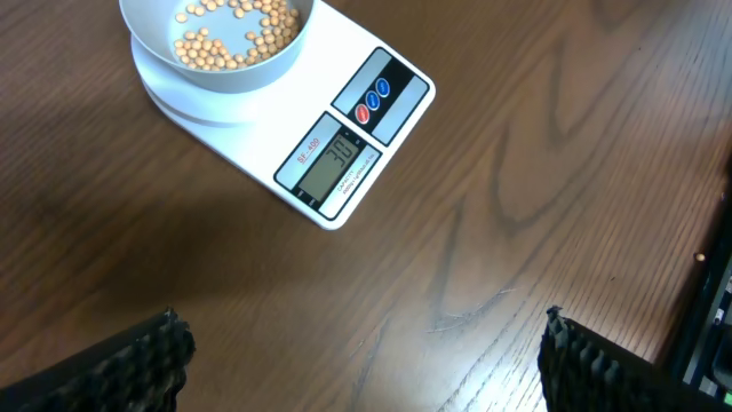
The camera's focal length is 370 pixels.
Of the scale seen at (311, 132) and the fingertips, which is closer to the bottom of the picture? the fingertips
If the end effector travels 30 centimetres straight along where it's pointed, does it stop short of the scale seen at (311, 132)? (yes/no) no
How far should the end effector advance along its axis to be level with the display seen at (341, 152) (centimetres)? 20.1
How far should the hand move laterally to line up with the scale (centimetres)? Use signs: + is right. -4.3
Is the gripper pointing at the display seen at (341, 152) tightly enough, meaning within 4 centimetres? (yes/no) yes
